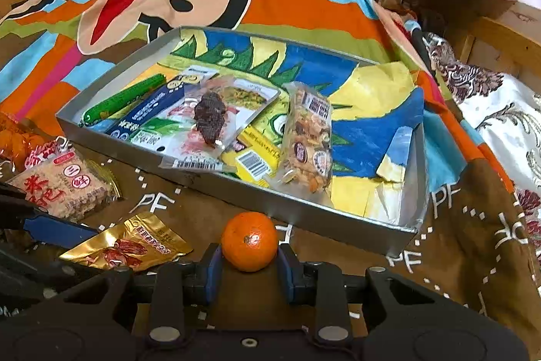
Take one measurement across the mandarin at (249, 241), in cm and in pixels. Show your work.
Real span ≈ 3.2 cm
Endpoints: (249, 211), (249, 272)
Span in pixels = 272 - 211 = 61 px
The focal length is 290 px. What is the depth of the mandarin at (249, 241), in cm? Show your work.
Distance = focal length * real span / span in pixels = 290 * 3.2 / 61 = 15.2 cm
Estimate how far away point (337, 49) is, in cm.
36.5
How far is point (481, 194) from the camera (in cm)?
15.9
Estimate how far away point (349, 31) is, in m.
0.375
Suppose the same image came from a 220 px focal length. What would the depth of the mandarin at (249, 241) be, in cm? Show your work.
Distance = focal length * real span / span in pixels = 220 * 3.2 / 61 = 11.5 cm
